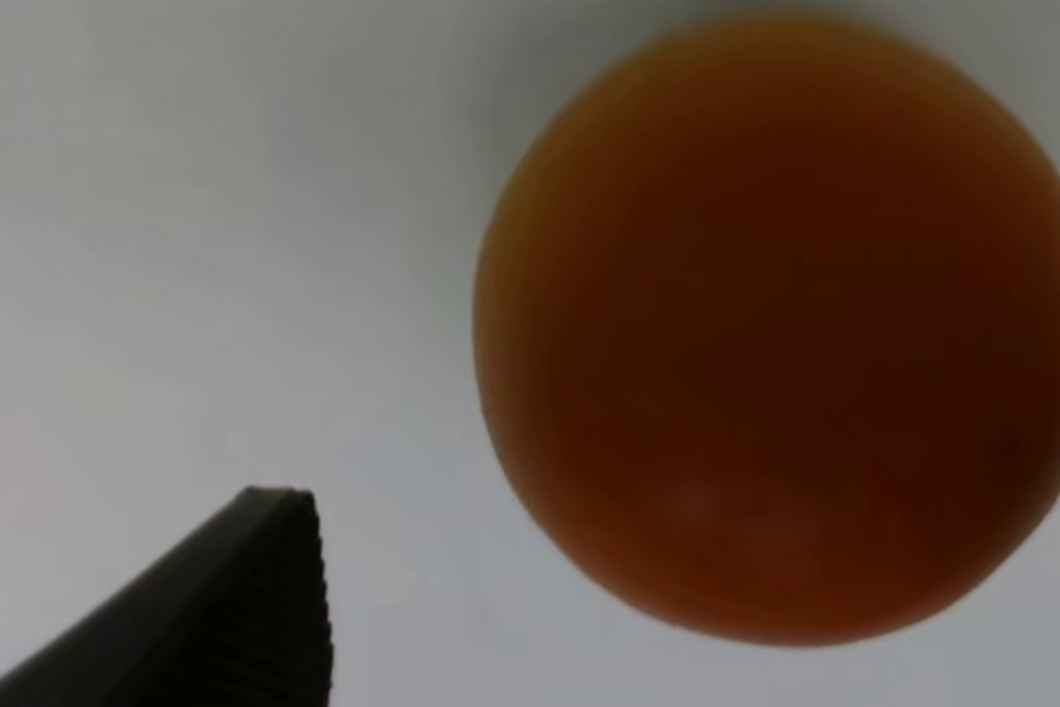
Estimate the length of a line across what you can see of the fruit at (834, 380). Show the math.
True size ≈ 5.9 cm
Edge pixels: (563, 108), (1009, 555)
Apparent size = sqrt((1009 - 563)^2 + (555 - 108)^2) = 631 px
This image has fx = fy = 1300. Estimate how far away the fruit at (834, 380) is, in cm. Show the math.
Distance from the camera = focal length * true size / apparent size = 1300 * 5.9 / 631 = 12.2 cm
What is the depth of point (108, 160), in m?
0.149
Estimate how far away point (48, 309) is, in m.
0.156
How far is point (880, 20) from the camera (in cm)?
14.5
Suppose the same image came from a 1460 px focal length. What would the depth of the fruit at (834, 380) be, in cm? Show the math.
Distance from the camera = focal length * true size / apparent size = 1460 * 5.9 / 631 = 13.7 cm
